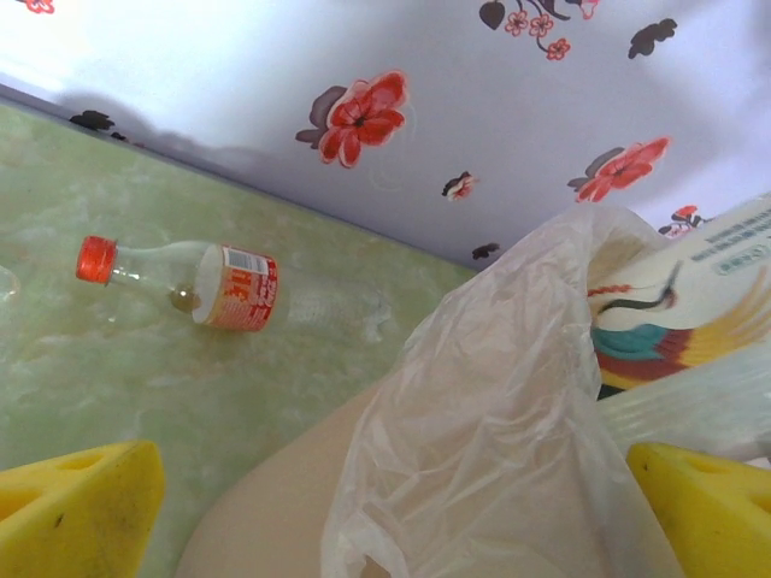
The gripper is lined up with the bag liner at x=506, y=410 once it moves 0.8 inches right and 0.5 inches up.
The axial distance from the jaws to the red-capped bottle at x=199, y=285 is 9.3 inches.
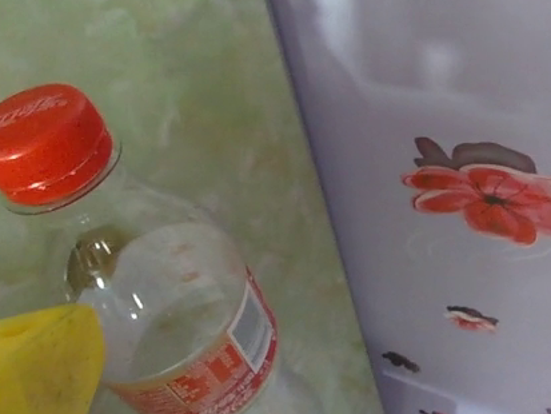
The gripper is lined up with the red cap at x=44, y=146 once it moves 2.9 inches left and 0.4 inches up.
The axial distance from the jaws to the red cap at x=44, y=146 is 1.4 inches.
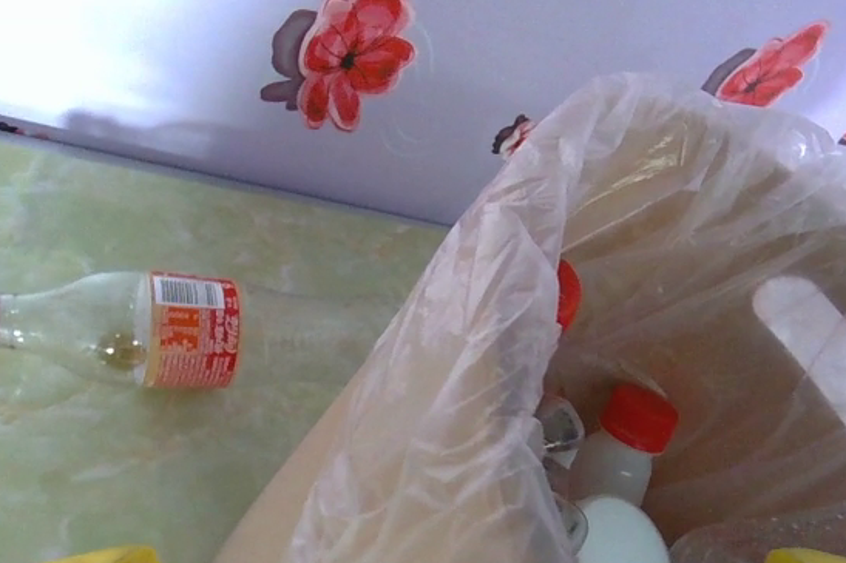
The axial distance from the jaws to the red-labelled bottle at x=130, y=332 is 7.9 inches.
